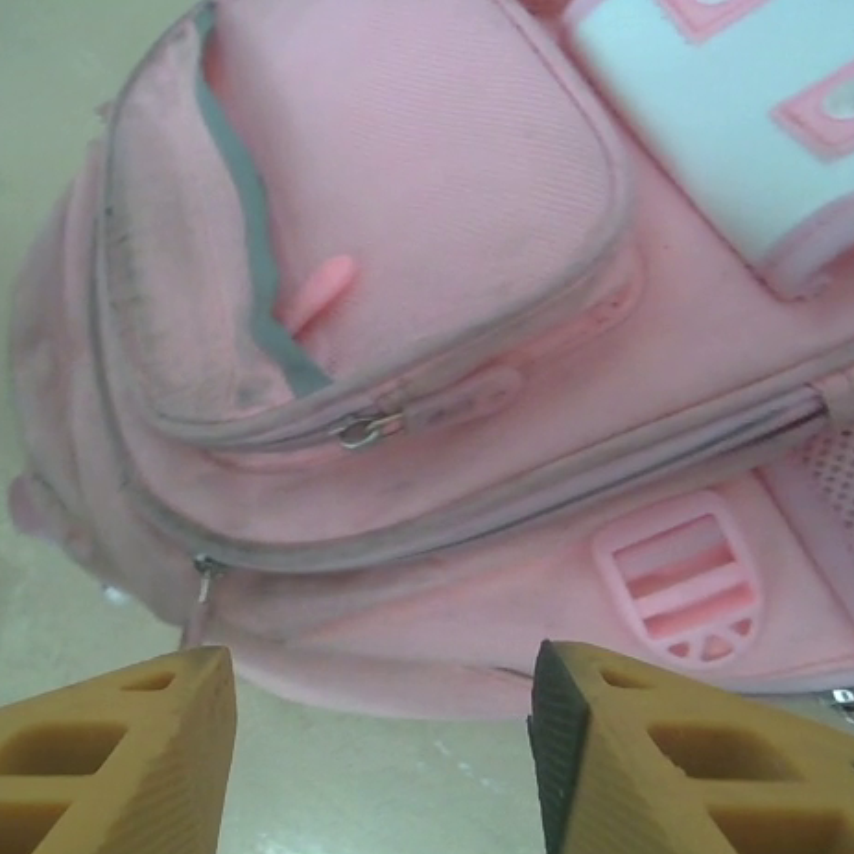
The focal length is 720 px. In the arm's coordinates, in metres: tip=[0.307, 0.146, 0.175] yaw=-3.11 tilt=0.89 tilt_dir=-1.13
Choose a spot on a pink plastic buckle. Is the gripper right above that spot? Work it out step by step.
Pink plastic buckle: pixel (692, 624)
Going straight down, the gripper lands at: (617, 678)
Gap right in the picture: about 0.028 m
Gap up in the picture: about 0.012 m
Picture right, in the arm's axes = (cos(yaw), sin(yaw)) = (cos(-3.11), sin(-3.11)) = (-1.000, -0.032)
Picture up, in the arm's axes = (-sin(yaw), cos(yaw)) = (0.032, -1.000)
Move = gap right * picture right + gap up * picture up = 0.028 * (-1.000, -0.032) + 0.012 * (0.032, -1.000) = (-0.028, -0.013) m
Target = tip + move = (0.307, 0.146) + (-0.028, -0.013) = (0.279, 0.133) m
Distance to move = sqrt((-0.028)^2 + (-0.013)^2) = 0.031 m
Lined up (within 0.02 m)? 0.031 >= 0.02, so no
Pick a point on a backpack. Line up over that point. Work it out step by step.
Backpack: pixel (565, 185)
Going straight down, the gripper lands at: (617, 678)
Gap right in the picture: about 0.014 m, ignoring height (the point only appears left of the landing spot because of the viewpoint)
Gap up in the picture: about 0.125 m
Picture right, in the arm's axes = (cos(yaw), sin(yaw)) = (cos(-3.11), sin(-3.11)) = (-1.000, -0.032)
Picture up, in the arm's axes = (-sin(yaw), cos(yaw)) = (0.032, -1.000)
Move = gap right * picture right + gap up * picture up = 0.014 * (-1.000, -0.032) + 0.125 * (0.032, -1.000) = (-0.010, -0.125) m
Target = tip + move = (0.307, 0.146) + (-0.010, -0.125) = (0.297, 0.021) m
Distance to move = sqrt((-0.010)^2 + (-0.125)^2) = 0.125 m
Lined up to begin with (within 0.02 m)? 0.125 >= 0.02, so no
